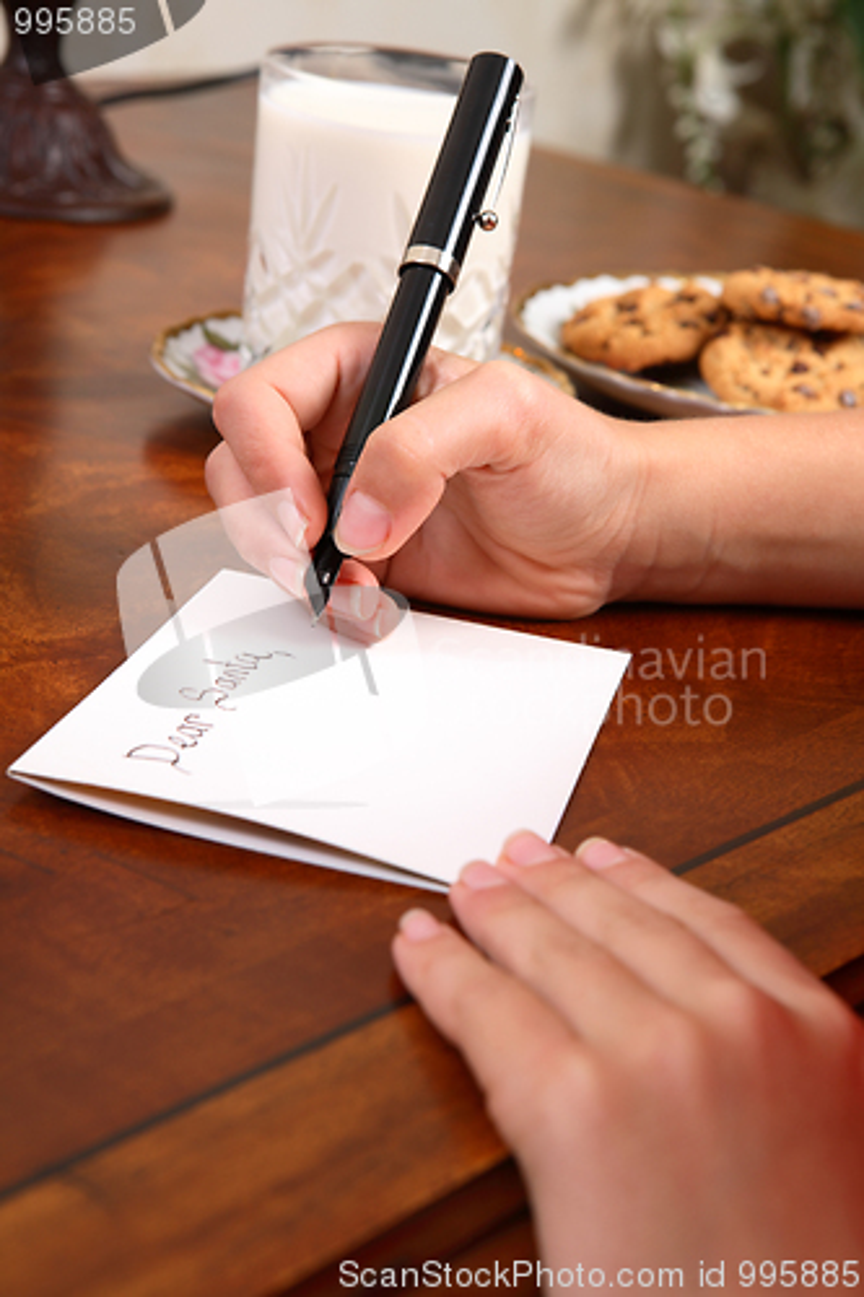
will need to grip the glass of milk at pixel (x=361, y=195), how wide is it
8.0 centimeters
will need to grip the black pen at pixel (x=426, y=278), how wide is it
1.4 centimeters
What does the chocolate chip cookie at pixel (x=644, y=328) measure lengthwise?
5.3 centimeters
What's the end-to-end length of the black pen at pixel (x=426, y=278)?
14.8 centimeters
